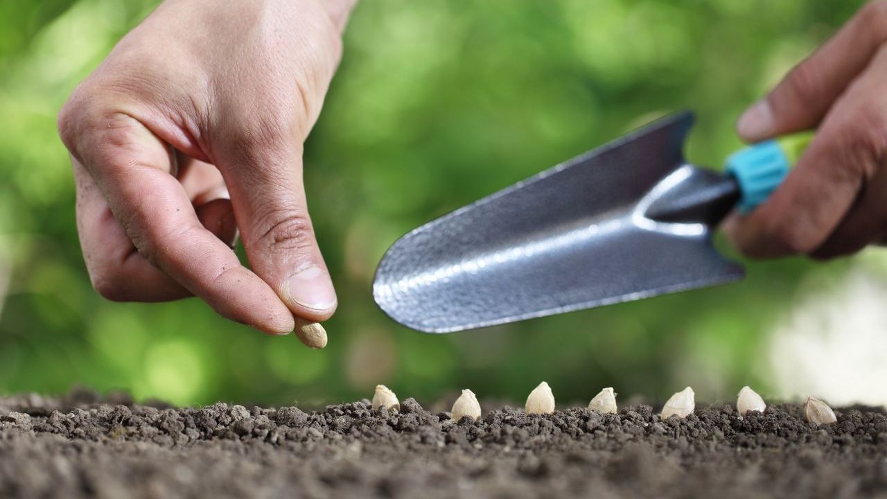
Q: What distance separates the garden trowel near (582,233) from the camera? Use m.
A: 0.472
